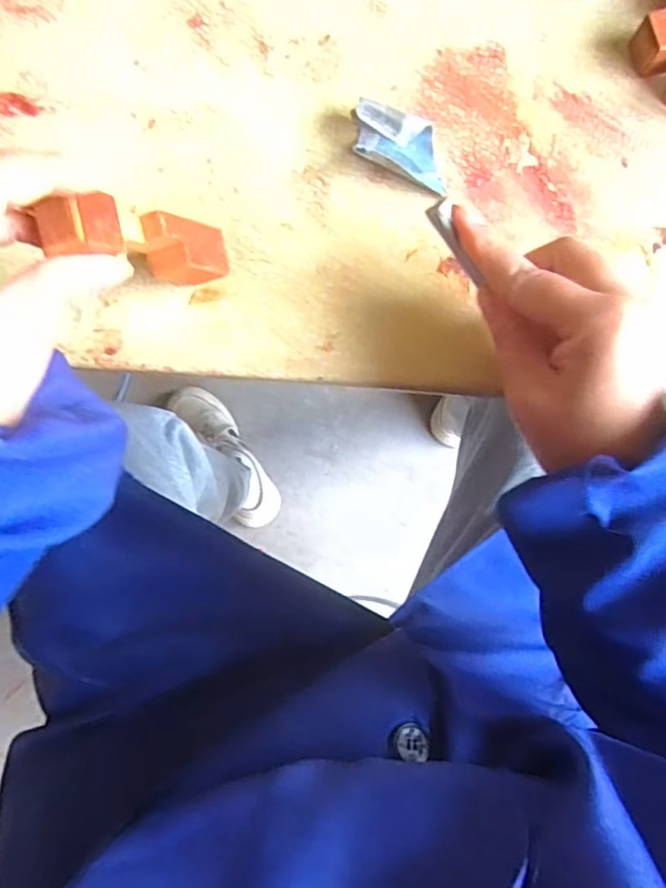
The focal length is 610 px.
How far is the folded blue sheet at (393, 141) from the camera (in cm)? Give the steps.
Edge pixels: (353, 144), (446, 192)
True size ≈ 5.0 cm
Apparent size = √((446 − 353)² + (192 − 144)²) = 105 px
Distance from the camera = focal length × true size ÷ apparent size = 610 × 5.0 ÷ 105 = 29.0 cm
